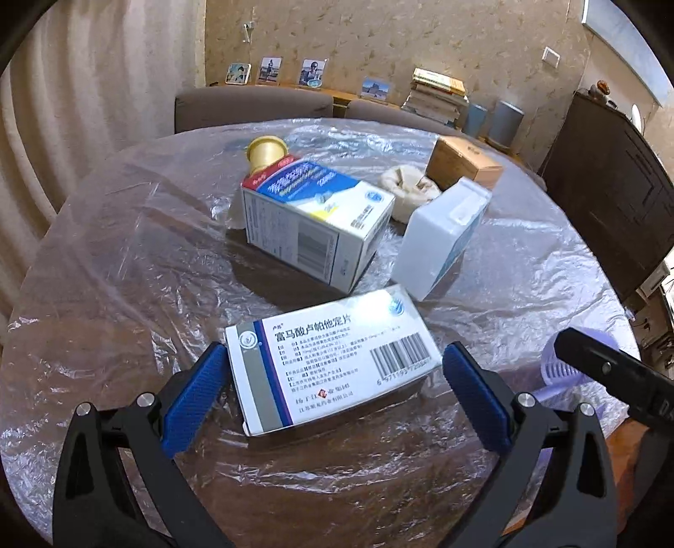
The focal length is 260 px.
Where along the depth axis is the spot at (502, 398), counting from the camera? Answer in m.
Maybe 0.065 metres.
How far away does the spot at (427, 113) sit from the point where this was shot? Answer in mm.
Depth: 928 millimetres.
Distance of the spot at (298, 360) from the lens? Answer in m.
About 0.102 metres from the camera.
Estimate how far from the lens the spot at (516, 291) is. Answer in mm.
Depth: 167 millimetres.
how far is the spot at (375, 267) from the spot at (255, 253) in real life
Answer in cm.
Just about 7.5 centimetres.
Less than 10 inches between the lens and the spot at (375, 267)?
Yes
